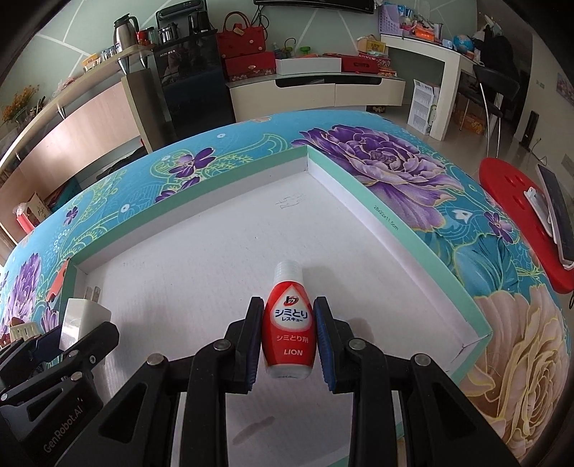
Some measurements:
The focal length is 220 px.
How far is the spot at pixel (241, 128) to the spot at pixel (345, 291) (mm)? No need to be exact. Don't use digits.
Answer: two hundred ninety-one millimetres
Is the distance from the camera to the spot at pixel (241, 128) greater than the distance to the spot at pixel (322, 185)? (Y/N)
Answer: Y
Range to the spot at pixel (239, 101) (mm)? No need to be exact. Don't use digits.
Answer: nine hundred ninety-two millimetres
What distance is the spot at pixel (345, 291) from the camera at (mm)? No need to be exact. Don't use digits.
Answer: one hundred forty-three millimetres
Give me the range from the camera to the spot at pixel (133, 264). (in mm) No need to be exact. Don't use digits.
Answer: one hundred seventy-four millimetres
